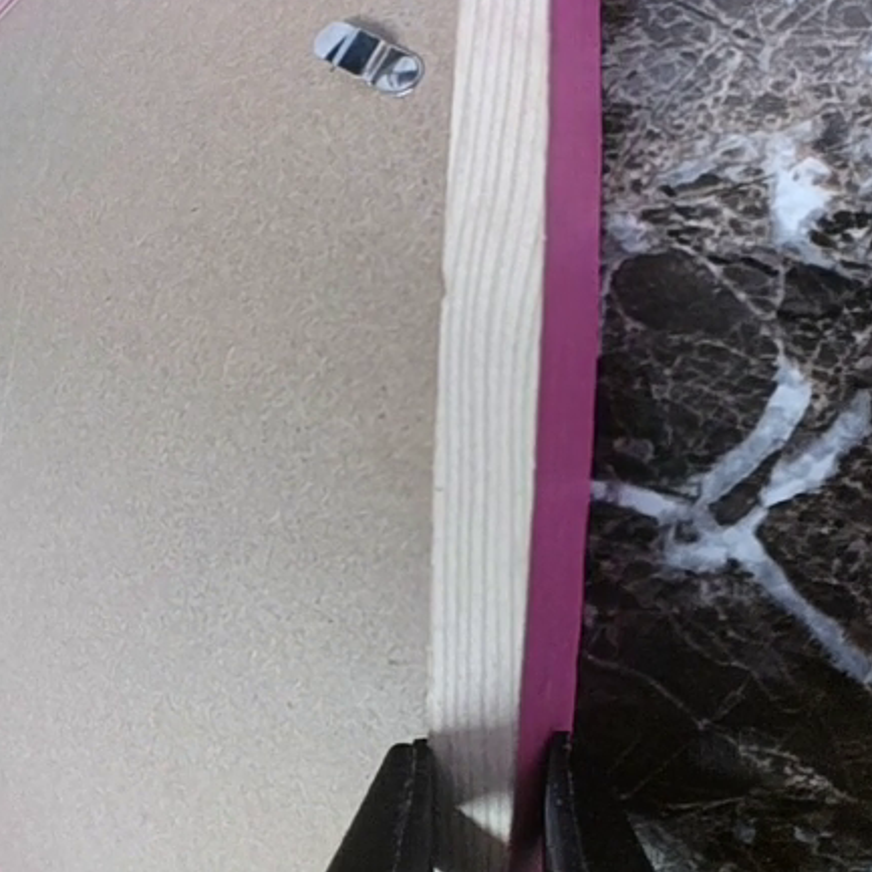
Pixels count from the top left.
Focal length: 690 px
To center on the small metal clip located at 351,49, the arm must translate left.
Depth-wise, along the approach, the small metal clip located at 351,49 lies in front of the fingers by 6 centimeters.
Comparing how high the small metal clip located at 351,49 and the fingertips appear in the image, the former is higher.
